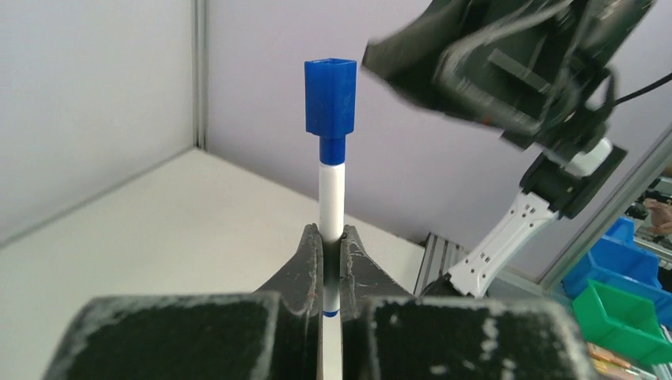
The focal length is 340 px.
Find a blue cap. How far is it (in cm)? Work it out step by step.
Pixel: (330, 73)
Edges: (306, 112), (353, 112)
Apparent span = 353 − 306 = 47 px
Physical span ≈ 1.5 cm
Distance = focal length × physical span / apparent span = 340 × 1.5 / 47 = 10.9 cm
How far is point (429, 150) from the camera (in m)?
0.805
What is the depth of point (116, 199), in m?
0.759
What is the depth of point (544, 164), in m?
0.519
